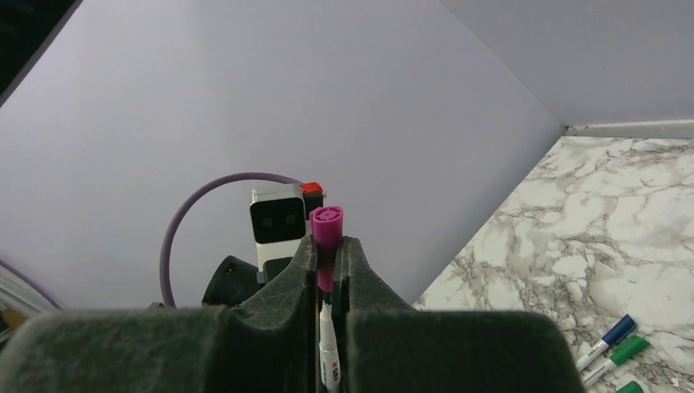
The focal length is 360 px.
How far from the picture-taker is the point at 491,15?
0.669m

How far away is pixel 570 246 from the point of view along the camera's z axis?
55.5 centimetres

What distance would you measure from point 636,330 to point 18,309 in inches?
42.37

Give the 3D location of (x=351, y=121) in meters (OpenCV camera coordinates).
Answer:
(0.004, -0.165, 0.758)

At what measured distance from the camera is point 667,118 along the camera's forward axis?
572mm

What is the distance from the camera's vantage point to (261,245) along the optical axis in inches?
11.17

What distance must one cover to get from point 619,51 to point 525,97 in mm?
258

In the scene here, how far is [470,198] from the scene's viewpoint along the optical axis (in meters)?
0.818

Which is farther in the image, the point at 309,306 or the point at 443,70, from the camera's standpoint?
the point at 443,70

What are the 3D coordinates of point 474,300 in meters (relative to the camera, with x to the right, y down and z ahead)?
(0.229, 0.186, 0.649)

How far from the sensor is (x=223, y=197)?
0.751 metres

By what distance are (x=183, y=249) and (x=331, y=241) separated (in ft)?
2.373

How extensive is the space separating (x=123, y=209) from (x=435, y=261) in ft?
2.278

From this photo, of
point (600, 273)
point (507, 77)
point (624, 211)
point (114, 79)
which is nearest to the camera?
point (600, 273)

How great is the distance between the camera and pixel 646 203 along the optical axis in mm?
498

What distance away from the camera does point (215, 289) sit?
32.7 cm

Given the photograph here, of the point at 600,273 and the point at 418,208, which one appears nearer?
the point at 600,273

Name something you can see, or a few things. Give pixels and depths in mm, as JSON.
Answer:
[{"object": "magenta cap", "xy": [326, 226], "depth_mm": 131}]
